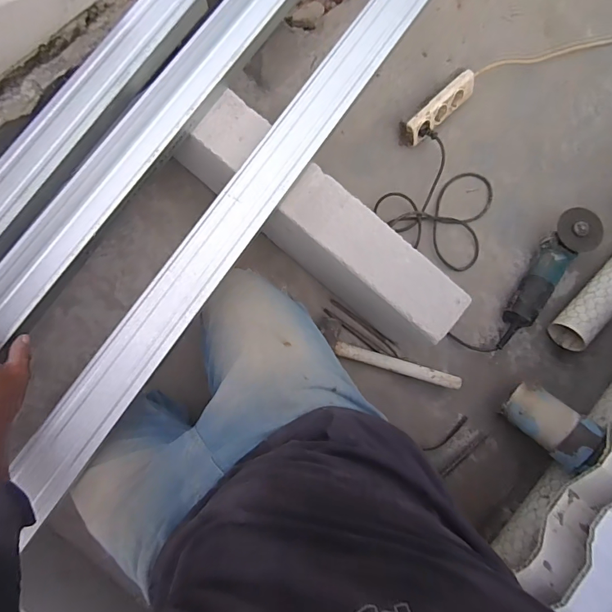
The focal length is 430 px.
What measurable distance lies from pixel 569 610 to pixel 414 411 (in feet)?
1.345

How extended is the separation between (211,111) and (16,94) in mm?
292

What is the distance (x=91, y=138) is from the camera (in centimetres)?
62.2

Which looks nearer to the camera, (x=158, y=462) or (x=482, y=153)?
(x=158, y=462)

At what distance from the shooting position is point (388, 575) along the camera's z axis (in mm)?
253

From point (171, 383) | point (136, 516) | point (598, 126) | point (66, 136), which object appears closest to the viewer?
point (136, 516)

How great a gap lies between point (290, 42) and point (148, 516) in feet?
2.912

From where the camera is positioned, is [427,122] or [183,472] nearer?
[183,472]

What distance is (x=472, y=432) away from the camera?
85.4 centimetres

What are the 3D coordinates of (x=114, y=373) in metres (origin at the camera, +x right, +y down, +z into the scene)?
(-0.255, 0.090, 0.573)

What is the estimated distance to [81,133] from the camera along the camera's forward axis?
61.7 centimetres

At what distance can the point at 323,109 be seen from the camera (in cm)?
65.5

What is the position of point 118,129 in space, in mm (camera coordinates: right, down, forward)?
(-275, -260, 632)

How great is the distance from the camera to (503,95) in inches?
37.12

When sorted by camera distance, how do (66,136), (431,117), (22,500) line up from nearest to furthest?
(22,500) → (66,136) → (431,117)

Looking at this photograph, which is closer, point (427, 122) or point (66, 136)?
point (66, 136)

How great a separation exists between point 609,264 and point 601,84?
0.456 metres

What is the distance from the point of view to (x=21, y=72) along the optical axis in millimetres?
641

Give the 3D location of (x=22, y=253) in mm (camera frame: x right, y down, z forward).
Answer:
(-390, -72, 591)

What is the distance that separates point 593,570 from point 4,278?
81.1 centimetres

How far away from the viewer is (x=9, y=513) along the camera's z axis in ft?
1.400

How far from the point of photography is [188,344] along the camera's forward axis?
0.781m

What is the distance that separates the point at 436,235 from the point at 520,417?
1.285 feet
